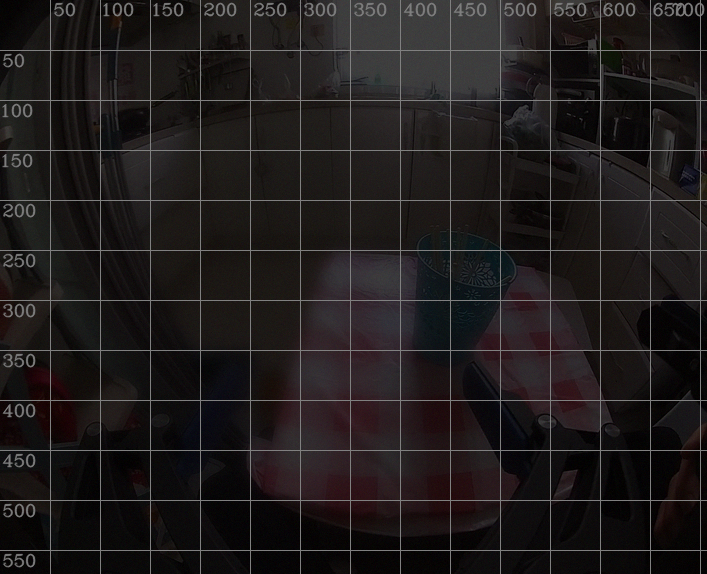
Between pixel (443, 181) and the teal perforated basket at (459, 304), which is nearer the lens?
teal perforated basket at (459, 304)
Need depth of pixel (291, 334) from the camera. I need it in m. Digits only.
1.001
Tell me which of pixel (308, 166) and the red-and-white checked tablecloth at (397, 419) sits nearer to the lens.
red-and-white checked tablecloth at (397, 419)
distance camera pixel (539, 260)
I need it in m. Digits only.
1.102
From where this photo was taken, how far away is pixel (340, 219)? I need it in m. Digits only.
1.367
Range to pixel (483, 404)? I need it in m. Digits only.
0.088
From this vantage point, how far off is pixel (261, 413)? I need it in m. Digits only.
0.729
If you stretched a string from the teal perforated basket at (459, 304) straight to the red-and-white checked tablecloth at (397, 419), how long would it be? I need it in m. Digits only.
0.160
